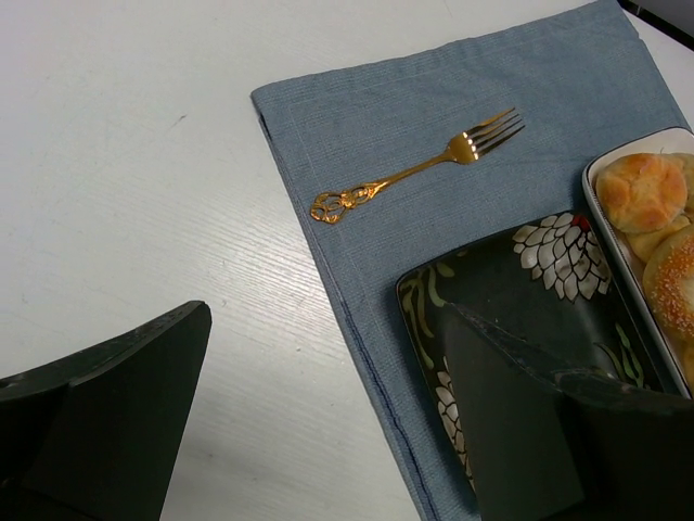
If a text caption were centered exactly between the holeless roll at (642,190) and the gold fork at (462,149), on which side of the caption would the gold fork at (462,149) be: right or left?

left

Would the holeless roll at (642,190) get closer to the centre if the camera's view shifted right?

yes

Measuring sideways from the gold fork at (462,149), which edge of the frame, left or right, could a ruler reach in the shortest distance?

right

